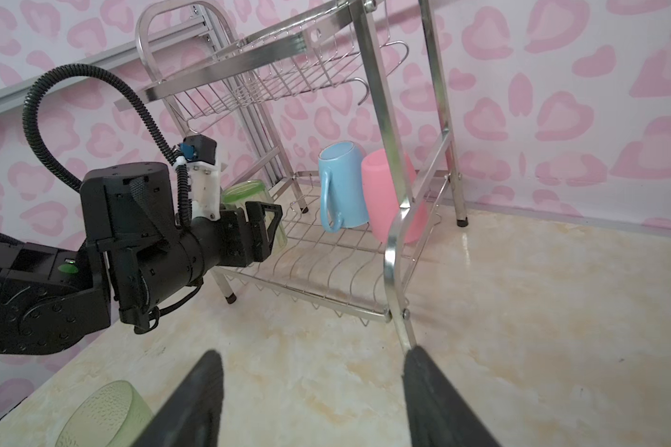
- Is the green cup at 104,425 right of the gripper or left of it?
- The green cup at 104,425? left.
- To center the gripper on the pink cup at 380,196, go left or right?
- From what I can see, right.
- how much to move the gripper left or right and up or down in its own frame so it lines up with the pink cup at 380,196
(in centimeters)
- Move the gripper 9.3 cm to the right and 10.5 cm down.
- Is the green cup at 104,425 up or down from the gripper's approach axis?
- You'd move down.
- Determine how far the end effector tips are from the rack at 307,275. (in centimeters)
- It's 43.0 cm.
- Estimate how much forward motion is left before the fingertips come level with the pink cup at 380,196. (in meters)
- Around 0.290 m forward.
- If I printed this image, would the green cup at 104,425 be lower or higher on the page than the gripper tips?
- In the image, the green cup at 104,425 appears lower than the gripper tips.
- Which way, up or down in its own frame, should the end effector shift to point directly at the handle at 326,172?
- In the tool frame, the vertical direction toward the handle at 326,172 is down.
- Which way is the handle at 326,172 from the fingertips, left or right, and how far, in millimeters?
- Maybe 29 mm to the right.
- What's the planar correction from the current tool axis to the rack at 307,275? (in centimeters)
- Aligning the claw with the rack at 307,275 in the gripper frame takes 0.2 cm to the right and 26.6 cm down.
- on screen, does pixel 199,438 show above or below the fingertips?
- Pixel 199,438 appears below the fingertips in the 2D image.
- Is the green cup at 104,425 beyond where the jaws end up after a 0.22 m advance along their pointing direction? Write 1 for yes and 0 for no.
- 0
